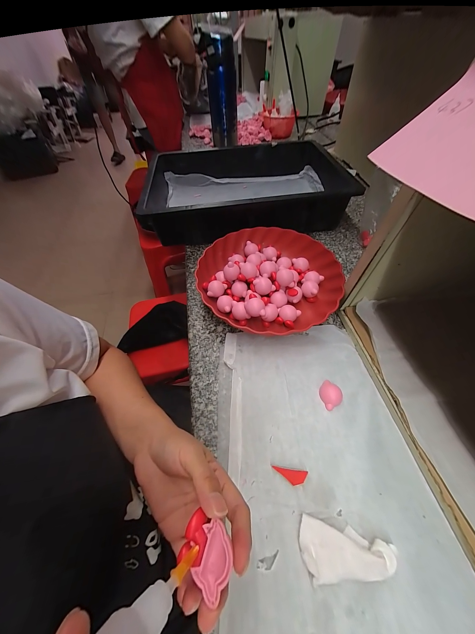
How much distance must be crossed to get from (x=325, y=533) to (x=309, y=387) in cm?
14.1

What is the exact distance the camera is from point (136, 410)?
0.236 m

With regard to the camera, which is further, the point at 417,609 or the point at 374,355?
the point at 374,355

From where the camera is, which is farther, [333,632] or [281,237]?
[281,237]

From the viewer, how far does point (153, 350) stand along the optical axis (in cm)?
62.9

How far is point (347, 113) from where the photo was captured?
0.710 meters

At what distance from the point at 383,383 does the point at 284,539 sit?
208 millimetres

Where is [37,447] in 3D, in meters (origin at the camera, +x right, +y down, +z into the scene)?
(-0.150, 0.098, 0.156)

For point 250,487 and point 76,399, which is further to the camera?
point 250,487

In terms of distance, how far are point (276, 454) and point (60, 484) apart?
20.1cm

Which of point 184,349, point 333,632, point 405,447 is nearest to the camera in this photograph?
point 333,632

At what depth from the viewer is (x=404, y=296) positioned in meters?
0.324

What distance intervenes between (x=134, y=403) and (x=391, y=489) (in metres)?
0.298

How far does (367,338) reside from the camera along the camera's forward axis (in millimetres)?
306

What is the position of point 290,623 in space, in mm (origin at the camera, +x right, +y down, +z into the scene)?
(45, 259, 176)

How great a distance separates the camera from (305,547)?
19.4 cm

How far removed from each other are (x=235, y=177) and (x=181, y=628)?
2.926 ft

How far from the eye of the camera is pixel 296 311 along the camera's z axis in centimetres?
33.3

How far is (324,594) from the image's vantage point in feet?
0.603

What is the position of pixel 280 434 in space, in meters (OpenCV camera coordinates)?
(0.053, 0.144, 0.255)

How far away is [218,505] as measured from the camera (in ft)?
0.456

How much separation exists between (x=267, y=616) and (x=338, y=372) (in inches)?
9.55

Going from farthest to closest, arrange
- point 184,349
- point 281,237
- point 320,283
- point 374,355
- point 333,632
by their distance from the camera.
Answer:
point 184,349 → point 281,237 → point 320,283 → point 374,355 → point 333,632
